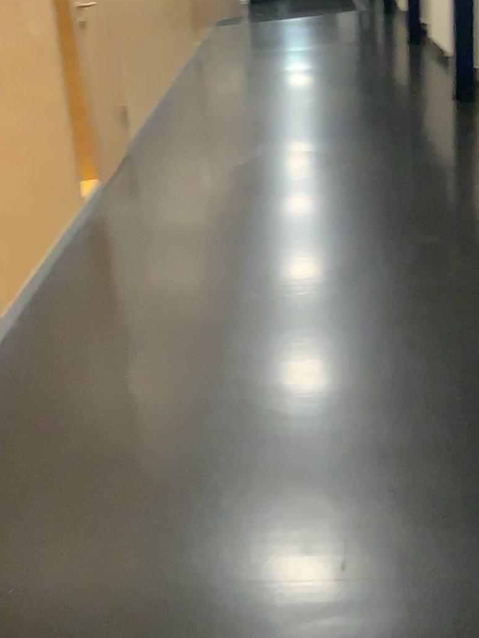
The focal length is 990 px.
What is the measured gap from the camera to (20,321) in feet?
13.0

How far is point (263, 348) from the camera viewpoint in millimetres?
3453

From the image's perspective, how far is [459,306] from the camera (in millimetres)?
3633

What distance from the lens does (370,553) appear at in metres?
2.33

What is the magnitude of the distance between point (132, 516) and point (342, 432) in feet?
2.23

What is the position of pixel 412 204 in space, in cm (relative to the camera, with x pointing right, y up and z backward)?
(84, 56, -485)

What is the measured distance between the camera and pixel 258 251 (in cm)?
444

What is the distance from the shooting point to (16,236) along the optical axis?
4.18 m

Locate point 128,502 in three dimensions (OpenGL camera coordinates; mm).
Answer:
(-296, -489, -2616)

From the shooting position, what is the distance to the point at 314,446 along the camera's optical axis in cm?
280

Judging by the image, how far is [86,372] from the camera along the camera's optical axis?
342 cm

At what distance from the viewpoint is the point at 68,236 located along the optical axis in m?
4.93

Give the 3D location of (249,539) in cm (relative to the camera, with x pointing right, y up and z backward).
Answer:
(2, -54, -242)
